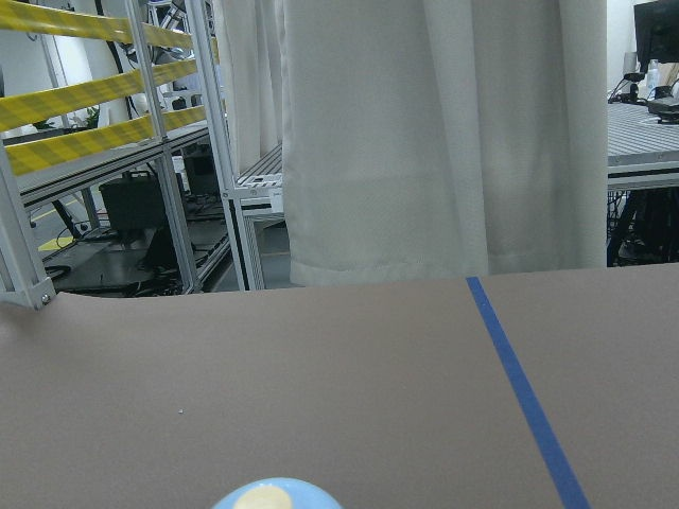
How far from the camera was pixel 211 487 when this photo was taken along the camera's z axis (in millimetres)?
234

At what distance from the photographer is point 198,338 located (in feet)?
1.224

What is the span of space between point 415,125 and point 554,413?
768 mm

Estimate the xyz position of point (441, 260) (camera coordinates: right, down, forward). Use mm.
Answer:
(211, 8, 1013)

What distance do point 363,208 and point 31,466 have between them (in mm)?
800

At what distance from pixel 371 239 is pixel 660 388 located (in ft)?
2.548

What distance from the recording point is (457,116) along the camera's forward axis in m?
0.850

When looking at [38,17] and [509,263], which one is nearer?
[509,263]

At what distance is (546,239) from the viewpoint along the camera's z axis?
3.331 feet

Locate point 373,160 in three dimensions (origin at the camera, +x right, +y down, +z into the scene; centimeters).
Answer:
(6.8, -19.0, 97.6)

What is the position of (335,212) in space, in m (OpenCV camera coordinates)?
(-0.008, -0.090, 1.002)

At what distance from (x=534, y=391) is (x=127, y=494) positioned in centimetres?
21.7

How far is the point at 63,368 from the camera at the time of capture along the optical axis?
351 millimetres

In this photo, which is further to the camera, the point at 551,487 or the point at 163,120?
the point at 163,120

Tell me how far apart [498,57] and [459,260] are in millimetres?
380

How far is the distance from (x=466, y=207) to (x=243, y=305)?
59.5 centimetres

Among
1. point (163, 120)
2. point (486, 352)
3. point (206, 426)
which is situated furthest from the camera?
point (163, 120)

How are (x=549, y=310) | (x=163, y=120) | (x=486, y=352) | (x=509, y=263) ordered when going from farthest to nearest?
(x=163, y=120)
(x=509, y=263)
(x=549, y=310)
(x=486, y=352)

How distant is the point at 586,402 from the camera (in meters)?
0.261

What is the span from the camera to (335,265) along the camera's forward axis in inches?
40.86

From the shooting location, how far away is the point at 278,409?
11.17 inches

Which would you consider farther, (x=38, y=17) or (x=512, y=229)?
(x=38, y=17)

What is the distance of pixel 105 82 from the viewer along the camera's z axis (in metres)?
1.799
